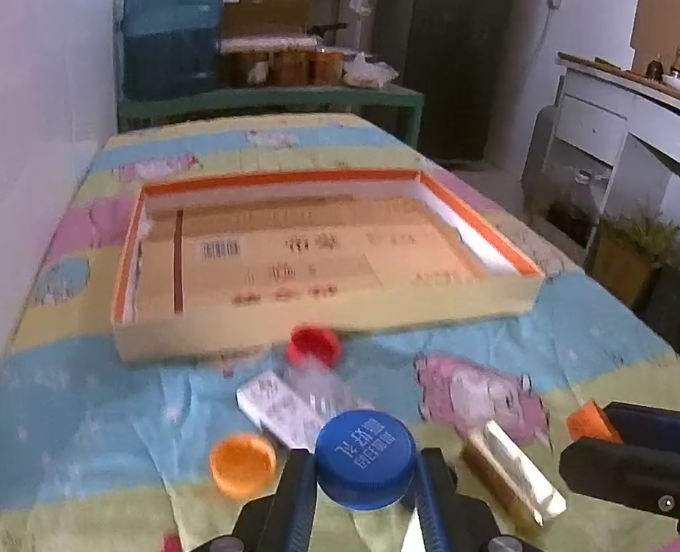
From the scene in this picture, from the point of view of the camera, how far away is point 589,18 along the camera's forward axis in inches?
66.38

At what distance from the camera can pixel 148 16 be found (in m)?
0.889

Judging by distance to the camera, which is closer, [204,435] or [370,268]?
[204,435]

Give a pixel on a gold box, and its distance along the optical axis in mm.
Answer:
[512,481], 180 mm

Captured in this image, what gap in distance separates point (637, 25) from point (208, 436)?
7.129 feet

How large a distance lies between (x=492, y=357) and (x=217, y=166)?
430mm

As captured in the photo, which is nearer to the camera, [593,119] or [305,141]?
[305,141]

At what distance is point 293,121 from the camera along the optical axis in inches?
31.60

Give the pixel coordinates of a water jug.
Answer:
[171,27]

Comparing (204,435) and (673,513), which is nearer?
(673,513)

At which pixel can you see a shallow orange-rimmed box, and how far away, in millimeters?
(328, 265), 351 millimeters

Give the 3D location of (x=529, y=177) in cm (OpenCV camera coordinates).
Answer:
(83.9, -47.0, 187.7)

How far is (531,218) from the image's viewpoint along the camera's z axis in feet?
5.495

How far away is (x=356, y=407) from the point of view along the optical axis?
21.4cm

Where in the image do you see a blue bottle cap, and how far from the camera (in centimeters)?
(365, 457), 11.6 centimeters

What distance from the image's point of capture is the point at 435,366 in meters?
0.267

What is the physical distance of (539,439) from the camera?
0.222 meters

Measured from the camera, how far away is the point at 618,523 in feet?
0.564

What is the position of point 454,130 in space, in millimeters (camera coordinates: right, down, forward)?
(599, -801, 2291)

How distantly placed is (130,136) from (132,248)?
0.511 metres

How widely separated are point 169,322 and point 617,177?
1453 millimetres

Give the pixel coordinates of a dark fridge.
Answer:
(446, 23)

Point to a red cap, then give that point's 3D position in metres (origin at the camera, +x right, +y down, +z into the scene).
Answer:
(313, 344), at (-0.016, 0.041, 0.269)
